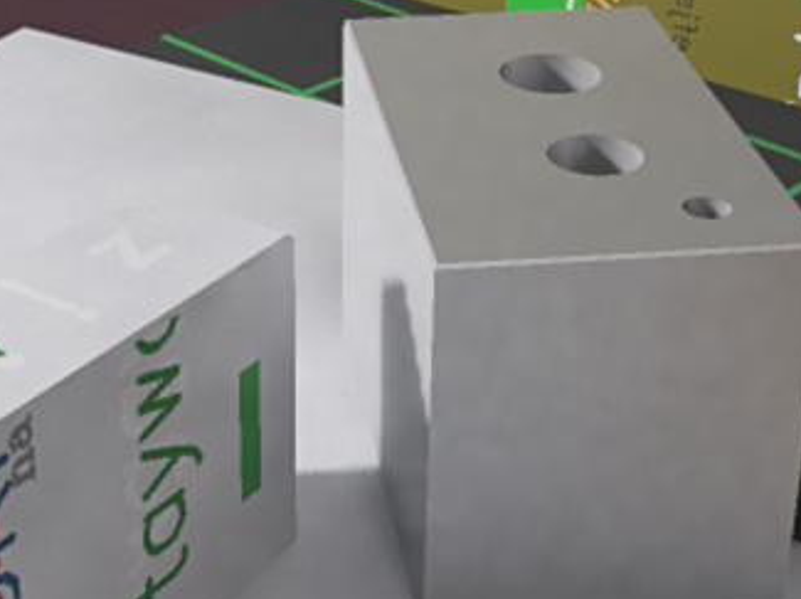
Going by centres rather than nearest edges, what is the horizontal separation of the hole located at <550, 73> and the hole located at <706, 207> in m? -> 0.050 m
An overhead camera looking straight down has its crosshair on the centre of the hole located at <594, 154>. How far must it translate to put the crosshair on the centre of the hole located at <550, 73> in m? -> 0.030 m
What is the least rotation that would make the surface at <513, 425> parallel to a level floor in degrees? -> 90 deg
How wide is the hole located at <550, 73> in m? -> 0.016 m
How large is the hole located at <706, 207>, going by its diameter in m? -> 0.007 m
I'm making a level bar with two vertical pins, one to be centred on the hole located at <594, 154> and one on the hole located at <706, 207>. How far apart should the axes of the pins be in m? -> 0.021 m
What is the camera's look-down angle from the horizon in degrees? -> 30 deg
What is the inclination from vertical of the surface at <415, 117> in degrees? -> 90 deg
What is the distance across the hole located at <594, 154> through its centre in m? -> 0.014 m
